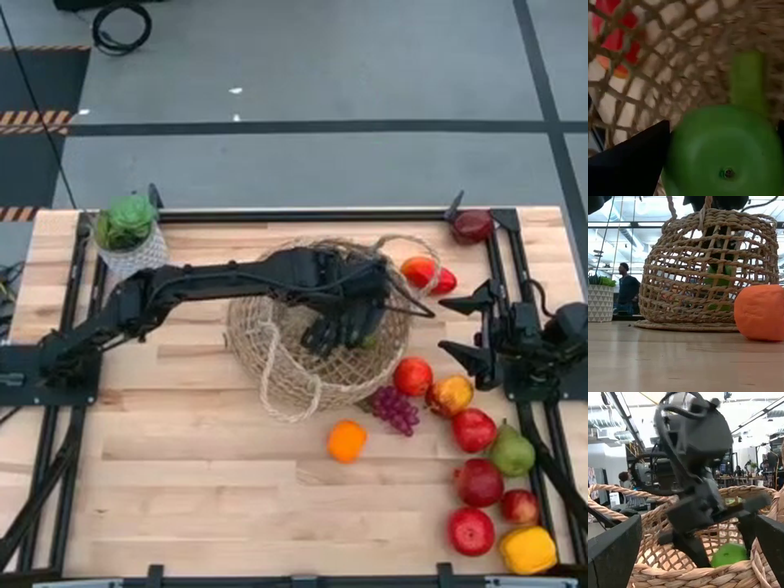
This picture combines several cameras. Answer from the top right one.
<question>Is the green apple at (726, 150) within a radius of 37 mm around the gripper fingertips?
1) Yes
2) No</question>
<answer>1</answer>
